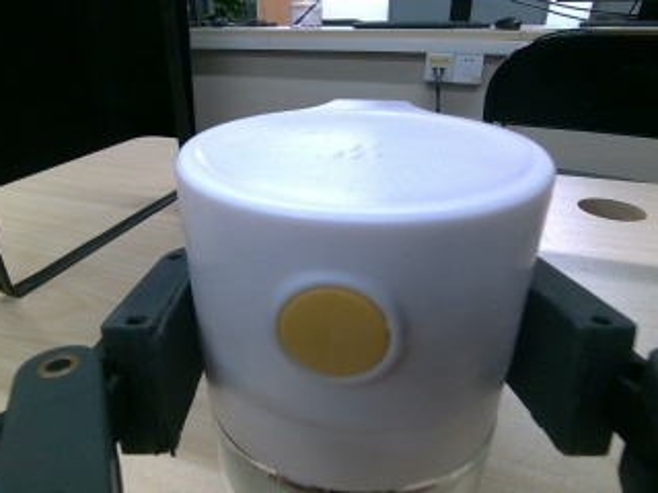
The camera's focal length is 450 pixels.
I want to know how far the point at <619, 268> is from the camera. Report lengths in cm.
around 30.0 cm
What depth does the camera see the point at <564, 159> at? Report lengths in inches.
around 52.6 in
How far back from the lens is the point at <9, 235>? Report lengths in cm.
around 33.0 cm
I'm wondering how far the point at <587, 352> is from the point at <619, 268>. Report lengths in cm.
around 27.6 cm
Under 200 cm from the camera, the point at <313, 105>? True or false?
true
